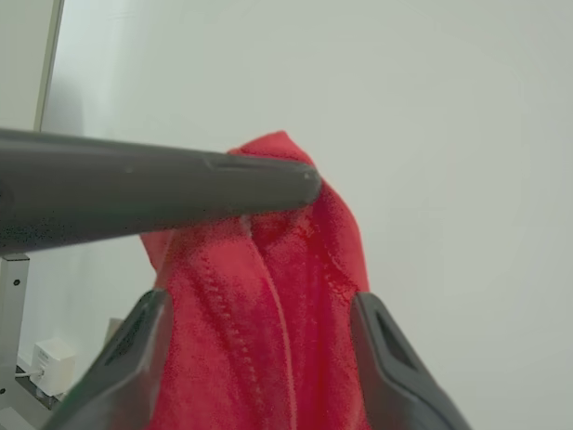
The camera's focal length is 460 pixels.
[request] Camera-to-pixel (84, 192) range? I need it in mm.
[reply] The camera's distance to pixel (84, 192) comes out to 82 mm.
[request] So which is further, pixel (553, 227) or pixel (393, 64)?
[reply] Looking at pixel (553, 227) and pixel (393, 64), the one further back is pixel (393, 64).
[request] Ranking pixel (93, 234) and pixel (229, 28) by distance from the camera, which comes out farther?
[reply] From the camera's viewpoint, the farther of pixel (93, 234) and pixel (229, 28) is pixel (229, 28).
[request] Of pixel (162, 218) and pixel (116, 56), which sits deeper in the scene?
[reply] Measured from the camera, the farther of pixel (162, 218) and pixel (116, 56) is pixel (116, 56).
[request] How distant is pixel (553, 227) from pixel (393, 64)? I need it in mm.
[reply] Straight-line distance, pixel (393, 64) to pixel (553, 227): 276 mm.
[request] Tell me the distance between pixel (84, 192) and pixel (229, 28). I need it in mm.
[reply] Straight-line distance, pixel (84, 192) to pixel (229, 28): 731 mm.
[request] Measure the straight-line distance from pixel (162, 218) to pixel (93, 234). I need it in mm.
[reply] The distance of pixel (162, 218) from pixel (93, 234) is about 14 mm.
